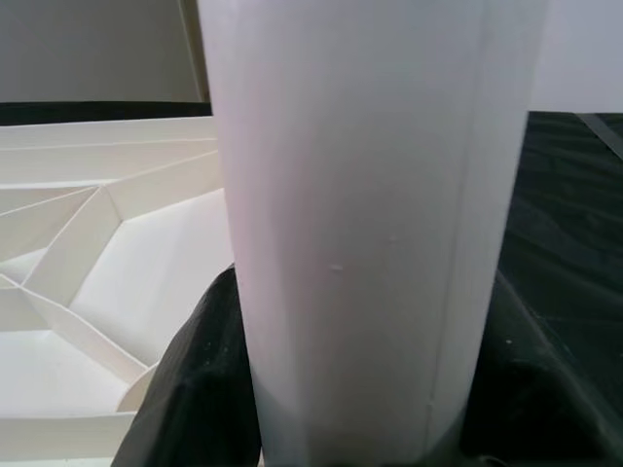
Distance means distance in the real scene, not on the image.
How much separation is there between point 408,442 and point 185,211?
0.848ft

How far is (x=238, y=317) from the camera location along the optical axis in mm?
65

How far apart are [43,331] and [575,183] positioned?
40.6 cm

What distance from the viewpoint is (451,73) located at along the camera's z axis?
0.045m

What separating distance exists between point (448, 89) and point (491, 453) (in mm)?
55

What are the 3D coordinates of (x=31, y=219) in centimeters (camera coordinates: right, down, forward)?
(-18.6, -0.7, 25.9)

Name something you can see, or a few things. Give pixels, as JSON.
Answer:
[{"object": "table leg", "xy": [371, 223]}]

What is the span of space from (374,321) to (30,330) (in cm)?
23.0

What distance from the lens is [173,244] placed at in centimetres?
25.9

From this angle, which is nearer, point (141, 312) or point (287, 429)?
point (287, 429)

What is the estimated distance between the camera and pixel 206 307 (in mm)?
67

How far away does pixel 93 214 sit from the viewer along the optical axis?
0.262 meters

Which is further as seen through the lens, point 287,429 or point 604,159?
point 604,159

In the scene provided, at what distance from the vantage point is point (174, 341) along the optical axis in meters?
0.064

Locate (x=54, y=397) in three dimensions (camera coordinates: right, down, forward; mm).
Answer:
(-115, 75, 175)

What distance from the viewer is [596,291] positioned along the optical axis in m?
0.235

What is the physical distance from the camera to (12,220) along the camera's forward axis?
0.257 meters

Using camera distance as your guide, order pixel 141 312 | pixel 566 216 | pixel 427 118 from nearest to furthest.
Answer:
pixel 427 118, pixel 141 312, pixel 566 216
